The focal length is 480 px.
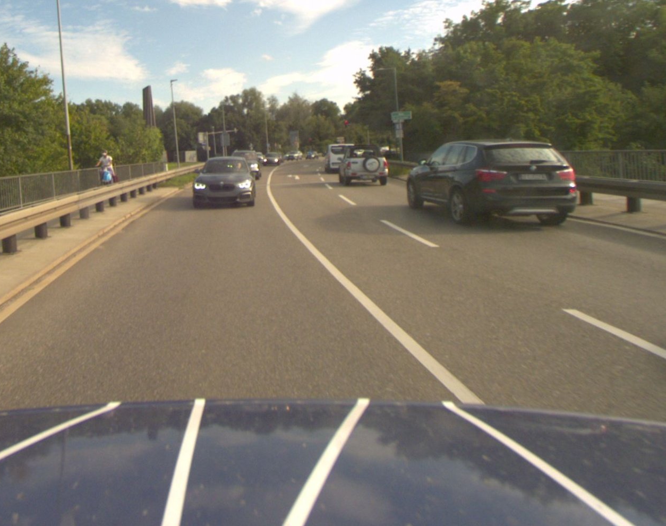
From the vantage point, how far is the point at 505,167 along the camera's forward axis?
30.0 ft

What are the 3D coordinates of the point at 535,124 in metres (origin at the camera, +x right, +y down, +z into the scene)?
(11.85, -8.60, 32.79)

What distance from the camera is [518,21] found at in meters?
53.7

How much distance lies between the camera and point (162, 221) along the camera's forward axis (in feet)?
37.7

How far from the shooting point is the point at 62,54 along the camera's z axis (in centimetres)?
1552

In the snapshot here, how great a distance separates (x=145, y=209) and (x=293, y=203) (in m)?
4.61

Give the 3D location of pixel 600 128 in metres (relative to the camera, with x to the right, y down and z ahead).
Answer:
(15.47, -8.44, 33.51)

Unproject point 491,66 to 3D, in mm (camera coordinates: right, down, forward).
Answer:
(12756, -16395, 42812)

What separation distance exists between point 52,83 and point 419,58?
41928mm

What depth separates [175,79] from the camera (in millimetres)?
39547

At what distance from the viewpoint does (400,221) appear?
463 inches

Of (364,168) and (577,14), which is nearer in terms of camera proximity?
(364,168)

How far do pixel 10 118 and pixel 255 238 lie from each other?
12650 millimetres

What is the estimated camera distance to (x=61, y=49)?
50.8ft

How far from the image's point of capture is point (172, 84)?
39.5 m

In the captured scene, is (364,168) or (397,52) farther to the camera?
(397,52)

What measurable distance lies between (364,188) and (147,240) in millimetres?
13087

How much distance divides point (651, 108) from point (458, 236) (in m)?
36.1

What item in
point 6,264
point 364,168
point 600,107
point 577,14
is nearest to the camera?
point 6,264

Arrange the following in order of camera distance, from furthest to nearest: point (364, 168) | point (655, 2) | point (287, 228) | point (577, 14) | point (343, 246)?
1. point (577, 14)
2. point (655, 2)
3. point (364, 168)
4. point (287, 228)
5. point (343, 246)

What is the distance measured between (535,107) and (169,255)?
98.2 feet

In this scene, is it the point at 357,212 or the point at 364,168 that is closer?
the point at 357,212

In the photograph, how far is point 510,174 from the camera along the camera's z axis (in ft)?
30.7
